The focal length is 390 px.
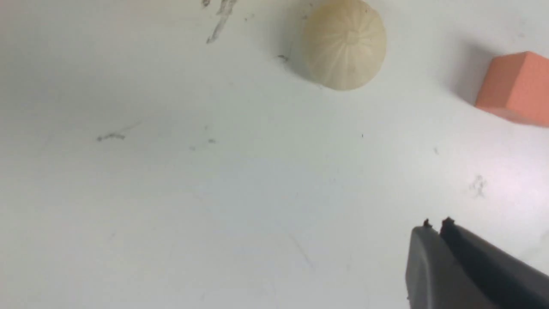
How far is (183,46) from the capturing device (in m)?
0.252

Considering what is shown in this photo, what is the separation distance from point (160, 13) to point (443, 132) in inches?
7.97

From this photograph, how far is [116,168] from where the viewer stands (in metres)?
0.258

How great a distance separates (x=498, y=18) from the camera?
10.25 inches

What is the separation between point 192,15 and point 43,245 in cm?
18.2

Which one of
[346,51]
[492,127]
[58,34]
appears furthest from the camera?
[492,127]

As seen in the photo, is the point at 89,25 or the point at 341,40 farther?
the point at 89,25

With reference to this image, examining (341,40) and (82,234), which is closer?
(341,40)

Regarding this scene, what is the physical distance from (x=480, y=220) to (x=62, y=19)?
0.309m

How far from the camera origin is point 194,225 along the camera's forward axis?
266 millimetres

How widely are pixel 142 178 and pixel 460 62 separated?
22.6cm

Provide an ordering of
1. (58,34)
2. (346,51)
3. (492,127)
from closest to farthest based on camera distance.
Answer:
(346,51) → (58,34) → (492,127)

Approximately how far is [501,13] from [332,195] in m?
0.165

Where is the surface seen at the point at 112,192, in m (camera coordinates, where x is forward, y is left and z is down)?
(0.259, 0.113, 0.021)

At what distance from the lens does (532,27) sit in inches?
10.31

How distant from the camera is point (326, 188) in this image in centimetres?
26.7

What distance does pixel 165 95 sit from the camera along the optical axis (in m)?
0.254

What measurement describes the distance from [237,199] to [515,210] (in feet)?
0.643

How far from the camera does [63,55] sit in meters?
0.248

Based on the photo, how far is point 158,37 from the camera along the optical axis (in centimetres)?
25.0

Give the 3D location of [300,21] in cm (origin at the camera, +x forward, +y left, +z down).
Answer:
(25.4, -1.2, -9.1)

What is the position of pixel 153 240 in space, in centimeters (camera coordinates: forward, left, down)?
(26.6, 8.8, 5.4)

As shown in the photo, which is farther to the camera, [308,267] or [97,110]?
[308,267]
